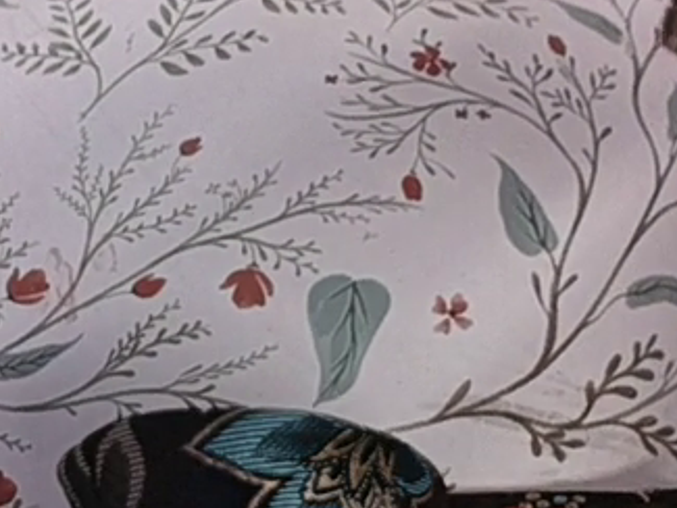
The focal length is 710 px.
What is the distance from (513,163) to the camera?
7.79 inches

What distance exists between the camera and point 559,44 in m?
0.227

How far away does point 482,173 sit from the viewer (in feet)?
0.639

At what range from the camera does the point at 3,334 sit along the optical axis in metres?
0.158

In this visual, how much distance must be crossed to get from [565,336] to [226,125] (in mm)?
108

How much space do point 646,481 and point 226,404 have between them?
0.101m

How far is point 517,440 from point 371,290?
50 millimetres

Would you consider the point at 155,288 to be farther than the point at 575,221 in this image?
No

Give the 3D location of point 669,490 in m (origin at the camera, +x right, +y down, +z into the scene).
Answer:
(0.075, 0.052, 0.142)

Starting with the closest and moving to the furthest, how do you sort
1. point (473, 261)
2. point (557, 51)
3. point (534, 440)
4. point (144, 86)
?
point (534, 440) → point (473, 261) → point (144, 86) → point (557, 51)

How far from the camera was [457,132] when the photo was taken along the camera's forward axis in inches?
7.94

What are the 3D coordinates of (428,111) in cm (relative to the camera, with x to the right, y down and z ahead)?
(2.6, -4.2, 20.5)

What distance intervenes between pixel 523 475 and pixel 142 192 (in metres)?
0.119

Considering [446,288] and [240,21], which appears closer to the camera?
[446,288]

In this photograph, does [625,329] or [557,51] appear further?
[557,51]

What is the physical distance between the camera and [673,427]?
0.525 feet

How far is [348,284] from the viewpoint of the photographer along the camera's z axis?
0.568 feet

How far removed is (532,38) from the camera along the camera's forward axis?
228 millimetres

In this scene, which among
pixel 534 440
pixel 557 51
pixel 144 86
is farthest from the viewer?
pixel 557 51

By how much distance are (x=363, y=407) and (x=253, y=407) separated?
0.025 meters

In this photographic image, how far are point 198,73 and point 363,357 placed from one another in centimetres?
10.1

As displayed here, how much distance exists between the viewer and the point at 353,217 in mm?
183

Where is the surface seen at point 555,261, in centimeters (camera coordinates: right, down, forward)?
(5.7, 0.2, 18.2)
